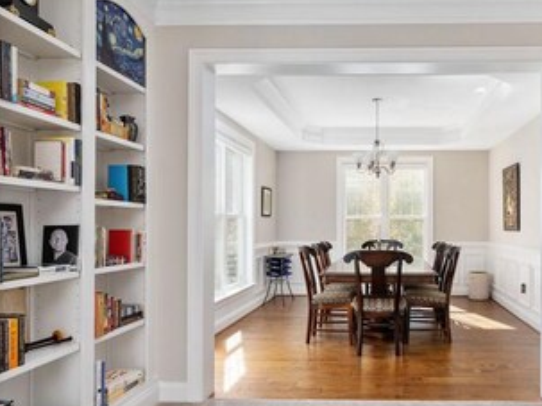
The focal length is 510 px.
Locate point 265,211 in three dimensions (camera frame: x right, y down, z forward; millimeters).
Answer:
(-27, 142, 7851)

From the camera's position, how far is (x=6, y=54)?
228 centimetres

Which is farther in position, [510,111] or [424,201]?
[424,201]

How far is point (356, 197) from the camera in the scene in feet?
27.2

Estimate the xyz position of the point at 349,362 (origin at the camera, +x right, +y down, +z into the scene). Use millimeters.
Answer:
(679, 1337, 4244)

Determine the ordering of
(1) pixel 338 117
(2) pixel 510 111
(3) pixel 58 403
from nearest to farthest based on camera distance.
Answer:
(3) pixel 58 403, (2) pixel 510 111, (1) pixel 338 117

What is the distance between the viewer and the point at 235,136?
658cm

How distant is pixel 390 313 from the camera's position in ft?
14.6

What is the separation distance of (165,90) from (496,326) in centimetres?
428

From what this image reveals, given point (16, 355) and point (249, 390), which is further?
point (249, 390)

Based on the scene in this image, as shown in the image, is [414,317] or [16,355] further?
[414,317]

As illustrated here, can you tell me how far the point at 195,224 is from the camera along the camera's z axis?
3448 millimetres

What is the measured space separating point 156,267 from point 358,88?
3013 mm

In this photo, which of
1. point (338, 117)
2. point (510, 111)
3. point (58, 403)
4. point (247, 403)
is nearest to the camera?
point (58, 403)

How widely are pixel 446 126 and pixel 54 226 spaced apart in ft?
19.5

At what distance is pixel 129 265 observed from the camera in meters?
3.18

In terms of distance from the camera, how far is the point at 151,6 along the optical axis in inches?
136

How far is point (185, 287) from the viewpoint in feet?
11.3

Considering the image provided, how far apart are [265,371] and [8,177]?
2.53m

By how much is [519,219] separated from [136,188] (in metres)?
5.09

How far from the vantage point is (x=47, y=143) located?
260 centimetres

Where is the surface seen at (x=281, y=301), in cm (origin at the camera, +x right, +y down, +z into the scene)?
(21, 145, 760)

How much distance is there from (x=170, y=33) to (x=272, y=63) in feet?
2.28
